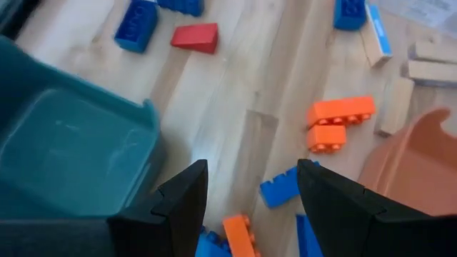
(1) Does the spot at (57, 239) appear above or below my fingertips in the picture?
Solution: below
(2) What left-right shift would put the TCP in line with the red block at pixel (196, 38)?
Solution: left 5.4 cm
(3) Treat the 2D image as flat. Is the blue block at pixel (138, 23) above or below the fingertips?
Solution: above
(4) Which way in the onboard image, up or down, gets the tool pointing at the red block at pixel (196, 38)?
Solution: up
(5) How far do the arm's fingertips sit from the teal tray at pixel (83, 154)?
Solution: 23.4 cm
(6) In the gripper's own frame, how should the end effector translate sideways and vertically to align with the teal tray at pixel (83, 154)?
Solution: left 17.9 cm, down 5.9 cm
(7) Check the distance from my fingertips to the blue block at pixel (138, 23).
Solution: 26.3 cm
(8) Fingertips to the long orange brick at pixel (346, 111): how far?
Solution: 18.2 cm
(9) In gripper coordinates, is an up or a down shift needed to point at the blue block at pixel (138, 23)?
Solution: up
